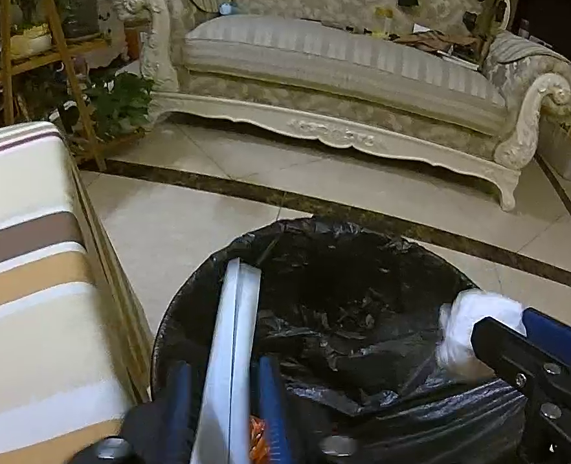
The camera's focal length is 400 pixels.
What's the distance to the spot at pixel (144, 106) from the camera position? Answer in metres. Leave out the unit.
1.310
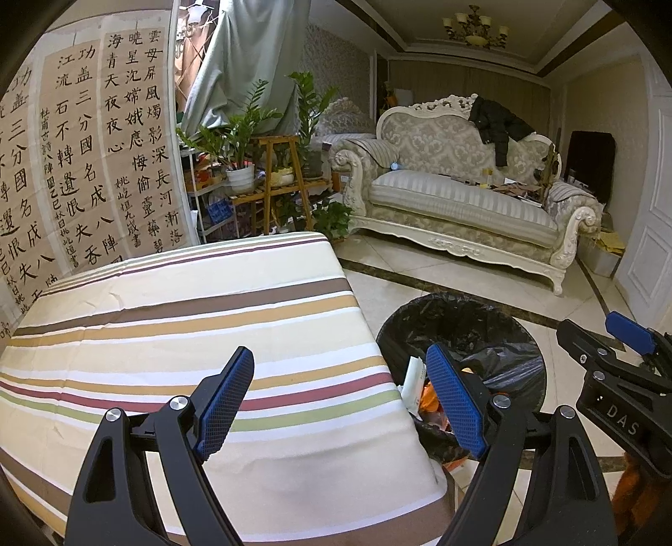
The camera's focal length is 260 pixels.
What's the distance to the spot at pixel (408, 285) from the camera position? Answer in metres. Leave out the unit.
1.394
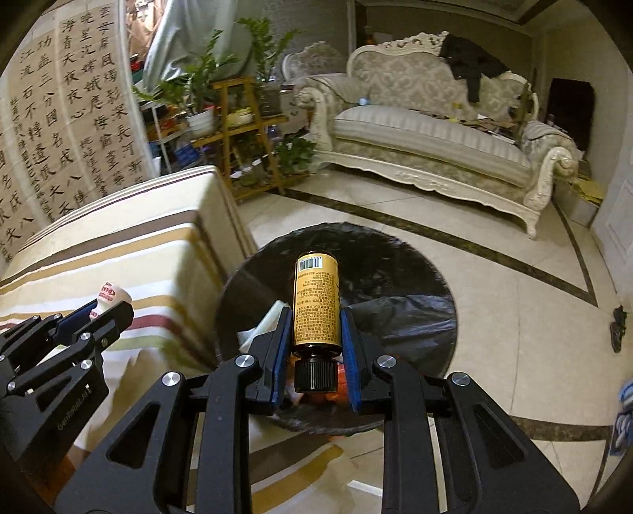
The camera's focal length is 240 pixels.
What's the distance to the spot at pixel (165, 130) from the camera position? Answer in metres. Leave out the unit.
1.100
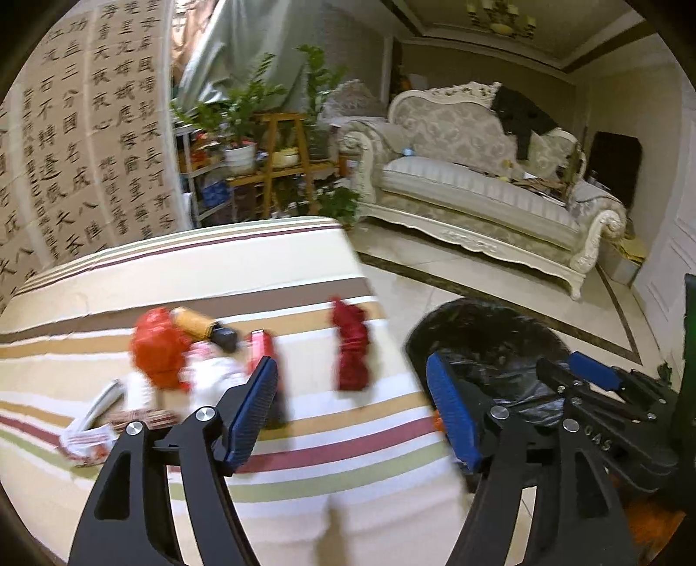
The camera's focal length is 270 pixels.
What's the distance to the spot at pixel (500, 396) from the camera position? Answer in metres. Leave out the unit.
0.304
